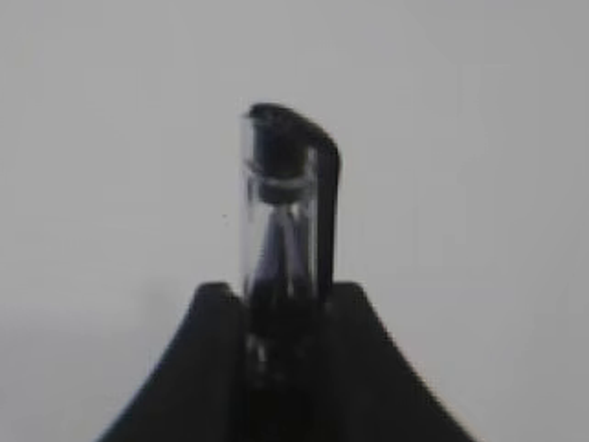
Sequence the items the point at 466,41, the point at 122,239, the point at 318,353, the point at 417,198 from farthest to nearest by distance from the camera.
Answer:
1. the point at 466,41
2. the point at 417,198
3. the point at 122,239
4. the point at 318,353

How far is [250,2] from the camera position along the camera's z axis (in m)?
0.60

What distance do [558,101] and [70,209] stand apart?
30.8 cm

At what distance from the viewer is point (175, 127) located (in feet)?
1.62

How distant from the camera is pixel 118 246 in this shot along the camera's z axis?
0.43m

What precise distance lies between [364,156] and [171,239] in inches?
4.92

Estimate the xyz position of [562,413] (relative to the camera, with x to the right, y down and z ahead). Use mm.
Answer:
(113, 80, 395)

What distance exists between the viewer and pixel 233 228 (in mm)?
446

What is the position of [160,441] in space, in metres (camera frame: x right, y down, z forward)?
(-0.012, 0.019, 0.083)

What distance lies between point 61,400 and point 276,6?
1.070 feet

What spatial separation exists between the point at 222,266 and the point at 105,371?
7.6cm

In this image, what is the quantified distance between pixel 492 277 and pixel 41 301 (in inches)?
8.35

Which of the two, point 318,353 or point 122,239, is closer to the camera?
point 318,353

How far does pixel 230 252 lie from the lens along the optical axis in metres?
0.43

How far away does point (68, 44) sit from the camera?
0.53 m

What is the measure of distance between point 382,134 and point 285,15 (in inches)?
5.15

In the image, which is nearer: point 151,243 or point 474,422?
point 474,422

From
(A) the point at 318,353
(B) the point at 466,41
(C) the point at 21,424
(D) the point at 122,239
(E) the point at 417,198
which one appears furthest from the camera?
(B) the point at 466,41

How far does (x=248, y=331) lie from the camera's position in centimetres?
10.5

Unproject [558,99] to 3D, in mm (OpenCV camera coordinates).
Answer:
(166, -76, 563)

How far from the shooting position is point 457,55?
58.4 cm

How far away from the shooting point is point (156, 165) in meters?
0.47

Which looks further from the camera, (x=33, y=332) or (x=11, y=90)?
(x=11, y=90)
